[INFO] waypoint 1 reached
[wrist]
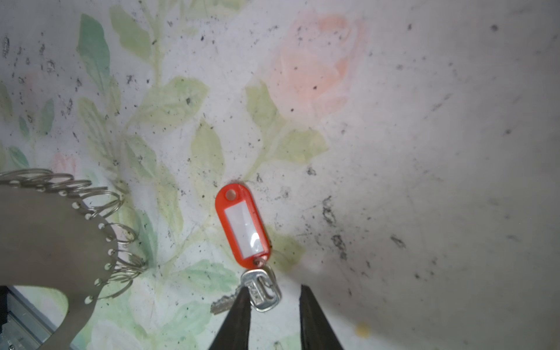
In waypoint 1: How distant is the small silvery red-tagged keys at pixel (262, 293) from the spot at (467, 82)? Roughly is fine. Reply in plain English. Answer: About 136 millimeters.
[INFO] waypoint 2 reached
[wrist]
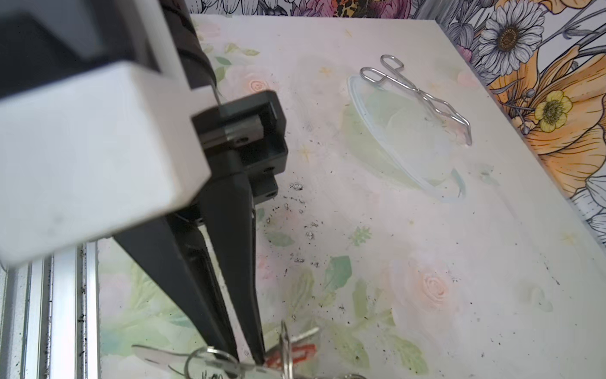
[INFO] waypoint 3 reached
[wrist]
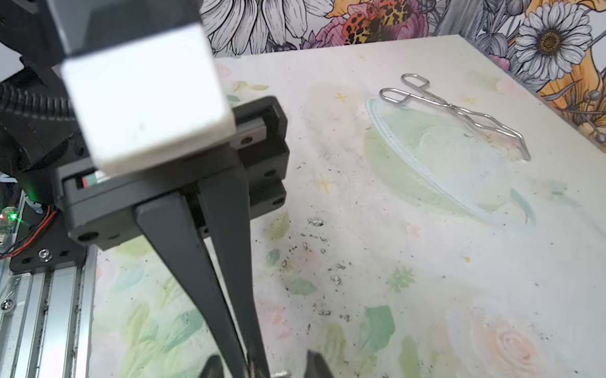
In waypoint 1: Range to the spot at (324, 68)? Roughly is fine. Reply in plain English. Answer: It's about 94 millimeters away.
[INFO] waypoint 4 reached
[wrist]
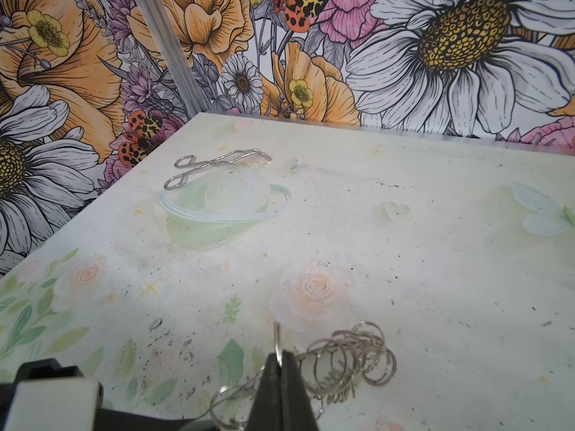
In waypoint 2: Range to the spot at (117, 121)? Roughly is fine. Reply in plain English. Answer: Roughly 44 millimeters.
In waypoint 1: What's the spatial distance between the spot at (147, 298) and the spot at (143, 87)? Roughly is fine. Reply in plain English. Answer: Estimated: 147 millimeters.
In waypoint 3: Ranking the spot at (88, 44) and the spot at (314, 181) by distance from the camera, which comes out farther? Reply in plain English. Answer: It's the spot at (314, 181).
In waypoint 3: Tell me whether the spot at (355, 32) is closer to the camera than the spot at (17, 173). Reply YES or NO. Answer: NO
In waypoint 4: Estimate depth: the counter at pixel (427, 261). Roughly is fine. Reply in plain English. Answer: Roughly 295 millimeters.
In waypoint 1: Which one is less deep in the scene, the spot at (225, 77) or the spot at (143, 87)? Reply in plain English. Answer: The spot at (225, 77) is in front.
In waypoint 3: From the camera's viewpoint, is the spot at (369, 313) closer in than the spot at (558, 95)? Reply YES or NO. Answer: YES
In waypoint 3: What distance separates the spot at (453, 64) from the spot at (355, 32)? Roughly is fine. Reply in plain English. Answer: It comes to 202 millimeters.
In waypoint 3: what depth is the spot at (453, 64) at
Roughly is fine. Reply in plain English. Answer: I'd say 682 millimeters.
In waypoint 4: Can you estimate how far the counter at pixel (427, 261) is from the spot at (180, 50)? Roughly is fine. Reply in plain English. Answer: Just about 732 millimeters.
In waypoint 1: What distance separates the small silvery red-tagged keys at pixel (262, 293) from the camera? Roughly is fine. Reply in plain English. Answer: The small silvery red-tagged keys at pixel (262, 293) sits about 119 millimeters away.
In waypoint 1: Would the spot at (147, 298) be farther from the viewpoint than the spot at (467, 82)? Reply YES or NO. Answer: YES
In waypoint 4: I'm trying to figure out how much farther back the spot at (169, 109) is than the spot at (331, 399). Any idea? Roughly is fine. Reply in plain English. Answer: 463 millimeters more distance.
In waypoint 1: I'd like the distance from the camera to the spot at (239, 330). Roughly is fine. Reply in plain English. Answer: It's roughly 67 millimeters from the lens.
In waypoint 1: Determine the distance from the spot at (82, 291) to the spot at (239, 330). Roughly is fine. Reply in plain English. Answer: I get 117 millimeters.
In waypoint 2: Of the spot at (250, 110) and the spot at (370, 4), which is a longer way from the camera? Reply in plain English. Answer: the spot at (370, 4)
